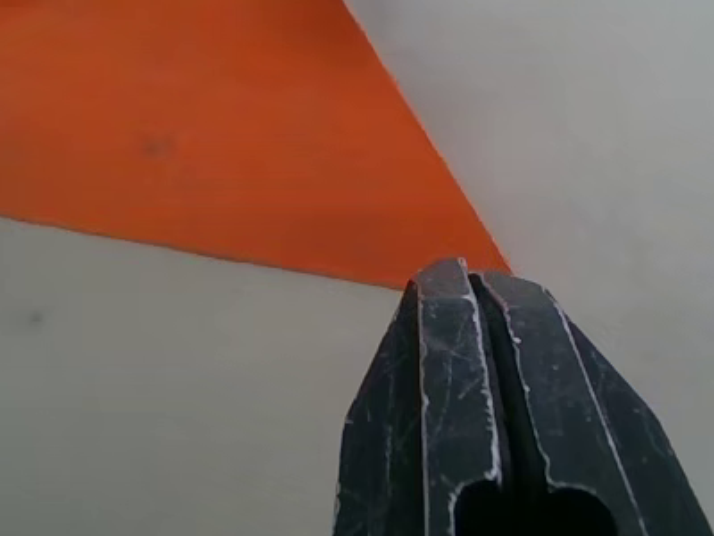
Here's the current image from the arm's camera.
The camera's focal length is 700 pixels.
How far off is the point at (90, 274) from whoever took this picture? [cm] Roughly 15.7 cm.
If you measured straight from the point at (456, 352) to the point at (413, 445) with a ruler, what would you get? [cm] The distance is about 1.2 cm.
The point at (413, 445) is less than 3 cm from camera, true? no
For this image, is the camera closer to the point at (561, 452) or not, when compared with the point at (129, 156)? yes
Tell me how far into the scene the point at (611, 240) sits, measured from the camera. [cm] It's about 17.8 cm away.
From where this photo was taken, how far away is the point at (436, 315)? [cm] About 7.5 cm.
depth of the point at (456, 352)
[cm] Looks like 7.0 cm.
